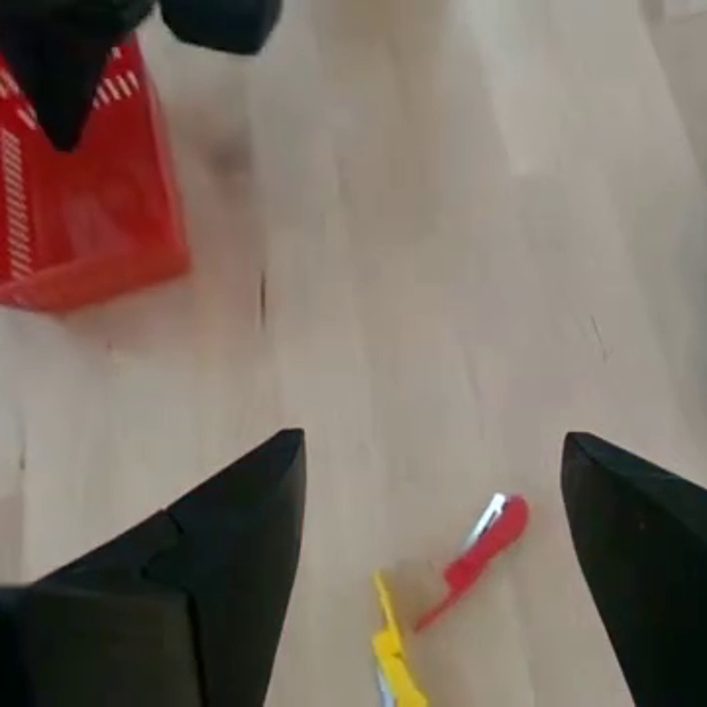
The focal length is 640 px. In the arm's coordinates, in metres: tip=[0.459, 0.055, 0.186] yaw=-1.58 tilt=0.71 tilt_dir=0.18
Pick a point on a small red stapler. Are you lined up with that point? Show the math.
Small red stapler: pixel (476, 550)
Going straight down, the gripper lands at: (472, 533)
Error right in the picture ~ 0.002 m
Error up in the picture ~ -0.008 m
Picture right, in the arm's axes = (cos(yaw), sin(yaw)) = (cos(-1.58), sin(-1.58)) = (-0.009, -1.000)
Picture up, in the arm's axes = (-sin(yaw), cos(yaw)) = (1.000, -0.009)
Move = error right * picture right + error up * picture up = 0.002 * (-0.009, -1.000) + (-0.008) * (1.000, -0.009) = (-0.008, -0.002) m
Goal = tip + move = (0.459, 0.055) + (-0.008, -0.002) = (0.451, 0.053) m
Length of the move = sqrt((-0.008)**2 + (-0.002)**2) = 0.008 m
Lined up (within 0.02 m)? 0.008 < 0.02, so yes
